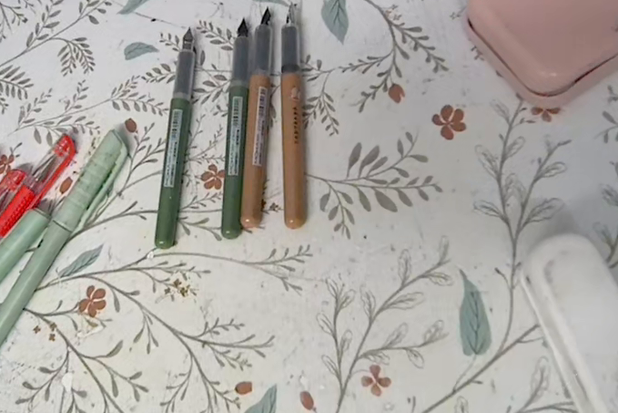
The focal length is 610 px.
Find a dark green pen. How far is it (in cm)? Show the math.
Location: (187, 49)
Edges: (164, 248), (189, 31)
Span in the image = √((189 - 164)² + (248 - 31)²) = 218 px
Actual span ≈ 12.2 cm
Depth = focal length × actual span / span in the image = 610 × 12.2 / 218 = 34.1 cm
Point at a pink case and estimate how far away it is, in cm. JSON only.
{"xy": [569, 8], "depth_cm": 28.8}
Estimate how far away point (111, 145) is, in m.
0.352
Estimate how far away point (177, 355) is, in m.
0.310
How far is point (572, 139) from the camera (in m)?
0.296
